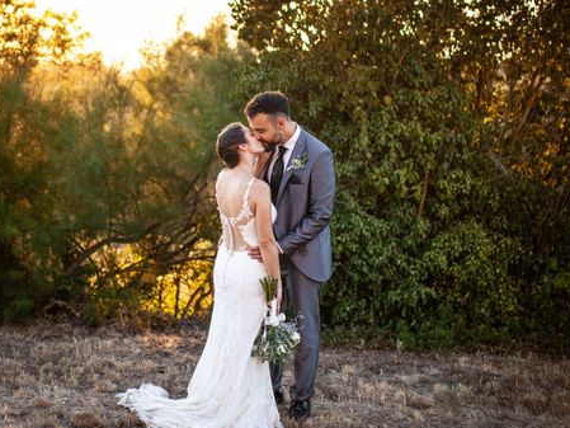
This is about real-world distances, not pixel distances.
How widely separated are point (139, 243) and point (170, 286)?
1176mm

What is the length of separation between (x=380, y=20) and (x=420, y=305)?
10.4 feet

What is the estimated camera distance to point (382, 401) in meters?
6.37

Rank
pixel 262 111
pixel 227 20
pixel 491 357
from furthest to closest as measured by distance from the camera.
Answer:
pixel 227 20 → pixel 491 357 → pixel 262 111

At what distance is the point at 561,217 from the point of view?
8.68m

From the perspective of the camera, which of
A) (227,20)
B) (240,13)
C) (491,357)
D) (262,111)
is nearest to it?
(262,111)

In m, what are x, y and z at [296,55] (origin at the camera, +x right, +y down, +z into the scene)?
(0.13, -1.84, 9.26)

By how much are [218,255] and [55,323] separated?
177 inches

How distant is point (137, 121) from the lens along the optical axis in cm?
964

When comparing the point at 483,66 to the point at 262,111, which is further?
the point at 483,66

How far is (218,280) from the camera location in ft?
18.3

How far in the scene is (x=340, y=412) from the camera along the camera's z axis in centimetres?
603

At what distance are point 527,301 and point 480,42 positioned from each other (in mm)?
2907

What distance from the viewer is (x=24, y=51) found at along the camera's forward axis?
11.8 m

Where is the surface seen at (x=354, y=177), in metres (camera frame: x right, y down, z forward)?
(0.78, -0.41, 9.02)

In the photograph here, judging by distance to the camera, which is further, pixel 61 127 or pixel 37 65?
pixel 37 65

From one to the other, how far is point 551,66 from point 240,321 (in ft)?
17.7

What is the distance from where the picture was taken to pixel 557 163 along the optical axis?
879 cm

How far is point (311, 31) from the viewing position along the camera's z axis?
9186 mm

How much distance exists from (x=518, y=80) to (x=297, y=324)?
197 inches

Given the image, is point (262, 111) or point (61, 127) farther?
point (61, 127)

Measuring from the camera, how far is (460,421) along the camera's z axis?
5.90 m

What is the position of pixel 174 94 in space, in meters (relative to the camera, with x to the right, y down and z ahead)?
(-1.51, -1.63, 10.88)
